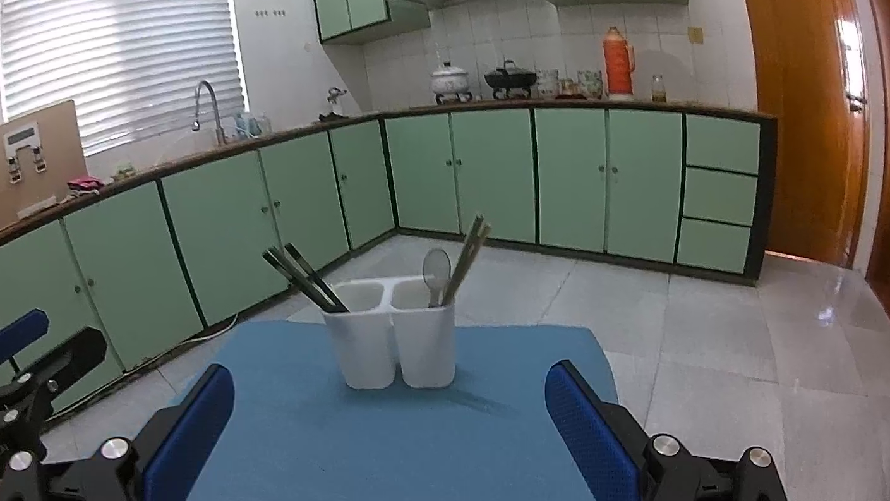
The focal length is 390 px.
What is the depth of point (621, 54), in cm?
130.6
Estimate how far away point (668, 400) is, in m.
0.856
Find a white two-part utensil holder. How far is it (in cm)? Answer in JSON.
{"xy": [390, 324], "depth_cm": 42.2}
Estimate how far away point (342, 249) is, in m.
2.119
